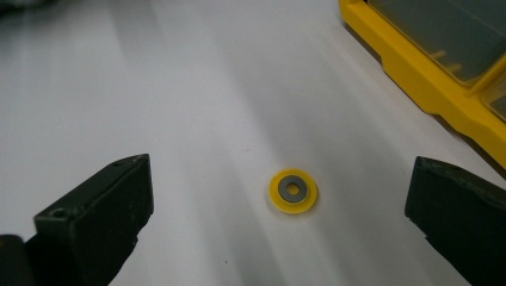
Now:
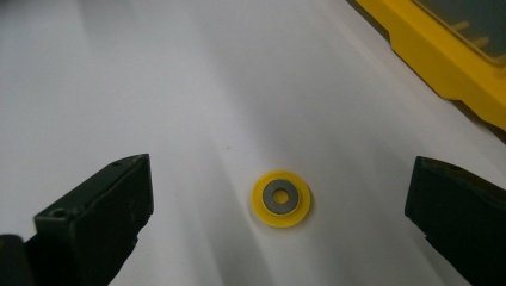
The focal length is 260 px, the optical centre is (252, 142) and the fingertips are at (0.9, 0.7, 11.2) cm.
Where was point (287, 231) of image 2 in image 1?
[297, 217]
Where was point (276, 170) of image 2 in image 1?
[288, 168]
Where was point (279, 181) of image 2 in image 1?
[292, 177]
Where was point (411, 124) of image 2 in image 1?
[399, 133]
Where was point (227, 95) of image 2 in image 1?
[243, 106]
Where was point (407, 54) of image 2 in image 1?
[396, 75]
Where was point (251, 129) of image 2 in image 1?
[265, 134]
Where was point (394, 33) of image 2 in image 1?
[385, 58]
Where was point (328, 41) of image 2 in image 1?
[330, 62]
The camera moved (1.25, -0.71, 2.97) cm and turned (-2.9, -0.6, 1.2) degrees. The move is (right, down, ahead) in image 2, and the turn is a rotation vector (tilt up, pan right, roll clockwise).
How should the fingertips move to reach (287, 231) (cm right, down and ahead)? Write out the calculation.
In image 1: (297, 217)
Lens distortion: small
With the camera's turn undone = (297, 217) rotated by (2.9, 0.6, -1.2) degrees = (301, 202)
Shift in y = 202 - 231 = -29 px
Pixels from centre = 202 - 142 = 60 px
Depth = (focal length · move down - pixels from centre · move ahead) / shift = (260 · (-0.71) - 60 · 2.97) / (-29) = (-184.6 - 178.2) / (-29) = -362.8 / (-29) = 12.5 cm
Right of the camera = (x - centre x) · depth / focal length = (287 - 252) · 12.5 / 260 = 1.7 cm
Down from the camera = (y - centre y) · depth / focal length = (231 - 142) · 12.5 / 260 = 4.3 cm
Offset = (right, down, depth) - fingertips = (1.7, 4.3, 12.5) - (0.9, 0.7, 11.2) = (0.8, 3.6, 1.3) cm
Is that point where the fingertips would close? no
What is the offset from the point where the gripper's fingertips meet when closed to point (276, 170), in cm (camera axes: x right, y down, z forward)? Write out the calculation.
In image 1: (288, 168)
Lens distortion: small
With the camera's turn undone = (288, 168) rotated by (2.9, 0.6, -1.2) degrees = (291, 154)
Shift in y = 154 - 170 = -16 px
Pixels from centre = 154 - 142 = 12 px
Depth = (focal length · move down - pixels from centre · move ahead) / shift = (260 · (-0.71) - 12 · 2.97) / (-16) = (-184.6 - 35.64) / (-16) = -220.24 / (-16) = 13.8 cm
Right of the camera = (x - centre x) · depth / focal length = (276 - 252) · 13.8 / 260 = 1.3 cm
Down from the camera = (y - centre y) · depth / focal length = (170 - 142) · 13.8 / 260 = 1.5 cm
Offset = (right, down, depth) - fingertips = (1.3, 1.5, 13.8) - (0.9, 0.7, 11.2) = (0.4, 0.8, 2.6) cm
Is that point where the fingertips would close? no
